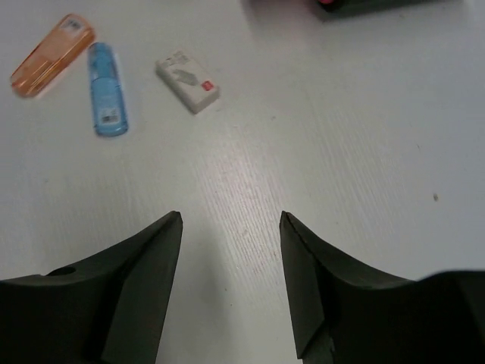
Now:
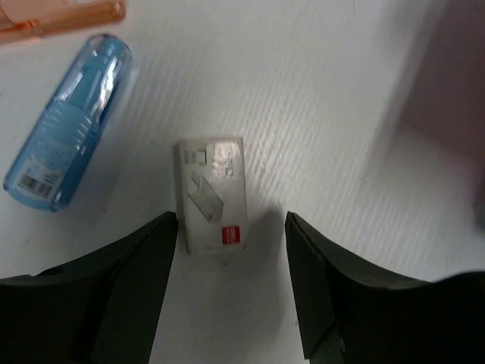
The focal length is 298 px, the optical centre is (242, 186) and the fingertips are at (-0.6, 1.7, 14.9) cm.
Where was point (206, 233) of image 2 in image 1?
[196, 90]
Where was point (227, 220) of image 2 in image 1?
[201, 79]
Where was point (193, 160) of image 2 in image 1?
[167, 65]
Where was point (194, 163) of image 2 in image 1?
[168, 66]
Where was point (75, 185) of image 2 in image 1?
[124, 111]
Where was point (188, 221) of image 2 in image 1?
[182, 90]
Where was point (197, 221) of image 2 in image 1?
[187, 88]
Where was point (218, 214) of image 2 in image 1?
[195, 80]
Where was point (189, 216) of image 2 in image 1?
[182, 88]
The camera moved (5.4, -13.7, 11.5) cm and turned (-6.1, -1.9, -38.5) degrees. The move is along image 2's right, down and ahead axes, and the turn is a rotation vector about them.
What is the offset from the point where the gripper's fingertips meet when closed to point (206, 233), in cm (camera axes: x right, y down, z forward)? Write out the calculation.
Match in image 1: (196, 90)
Lens distortion: small
With the camera's turn undone = (196, 90) rotated by (6.1, 1.9, 38.5) degrees = (287, 51)
Shift in y = 51 - 233 = -182 px
Pixels from centre = 51 - 186 = -135 px
Depth = (focal length × move down - pixels from centre × move ahead) / shift = (298 × (-13.7) - (-135) × 11.5) / (-182) = (-4082.6 - (-1552.5)) / (-182) = -2530.1 / (-182) = 13.9 cm
Right of the camera = (x - centre x) × depth / focal length = (206 - 242) × 13.9 / 298 = -1.7 cm
Down from the camera = (y - centre y) × depth / focal length = (233 - 186) × 13.9 / 298 = 2.2 cm
From the fingertips = (right, down, depth) - fingertips = (-1.7, 2.2, 13.9) - (-0.6, 1.7, 14.9) = (-1.1, 0.5, -1.0) cm
Between the fingers? yes
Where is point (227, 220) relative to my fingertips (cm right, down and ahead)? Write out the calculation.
Match in image 1: (201, 79)
Lens distortion: small
With the camera's turn undone = (201, 79) rotated by (6.1, 1.9, 38.5) degrees = (298, 45)
Shift in y = 45 - 220 = -175 px
Pixels from centre = 45 - 186 = -141 px
Depth = (focal length × move down - pixels from centre × move ahead) / shift = (298 × (-13.7) - (-141) × 11.5) / (-175) = (-4082.6 - (-1621.5)) / (-175) = -2461.1 / (-175) = 14.1 cm
Right of the camera = (x - centre x) × depth / focal length = (227 - 242) × 14.1 / 298 = -0.7 cm
Down from the camera = (y - centre y) × depth / focal length = (220 - 186) × 14.1 / 298 = 1.6 cm
From the fingertips = (right, down, depth) - fingertips = (-0.7, 1.6, 14.1) - (-0.6, 1.7, 14.9) = (-0.1, -0.1, -0.8) cm
Between the fingers? yes
